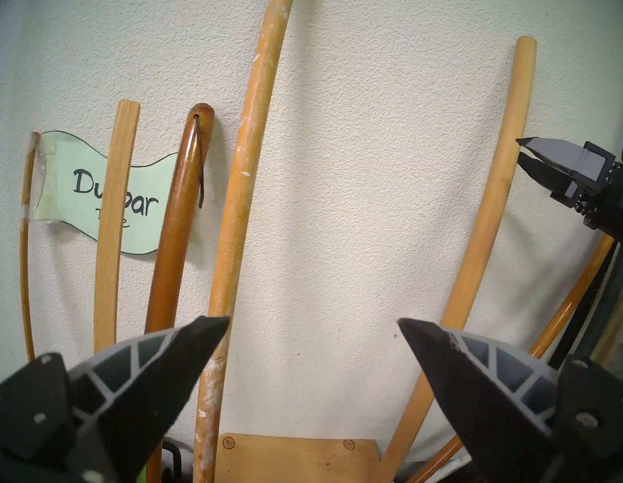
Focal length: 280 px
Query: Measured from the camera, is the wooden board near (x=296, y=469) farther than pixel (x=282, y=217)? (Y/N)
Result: Y
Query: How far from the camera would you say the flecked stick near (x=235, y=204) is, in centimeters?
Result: roughly 25.0 cm
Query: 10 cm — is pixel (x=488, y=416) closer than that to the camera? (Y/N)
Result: Y
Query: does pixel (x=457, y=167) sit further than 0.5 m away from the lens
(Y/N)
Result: N
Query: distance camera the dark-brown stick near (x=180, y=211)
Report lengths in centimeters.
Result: roughly 29.8 cm
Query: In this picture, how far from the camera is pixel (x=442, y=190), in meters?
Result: roughly 0.401 m
